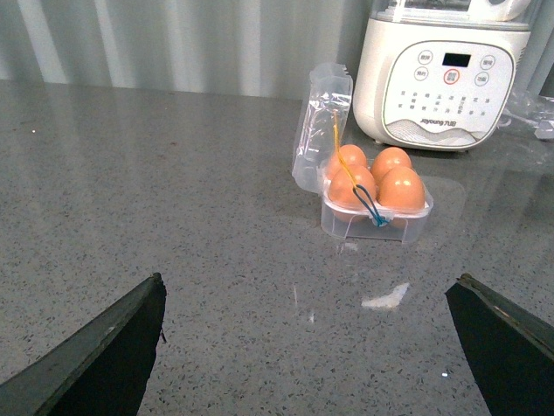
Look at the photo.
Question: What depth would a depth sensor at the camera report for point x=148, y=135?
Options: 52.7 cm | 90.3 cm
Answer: 52.7 cm

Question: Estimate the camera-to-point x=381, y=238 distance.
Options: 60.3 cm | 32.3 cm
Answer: 32.3 cm

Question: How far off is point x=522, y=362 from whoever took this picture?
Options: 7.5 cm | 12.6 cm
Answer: 7.5 cm

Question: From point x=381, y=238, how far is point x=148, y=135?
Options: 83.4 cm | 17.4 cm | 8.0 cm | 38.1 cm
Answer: 38.1 cm

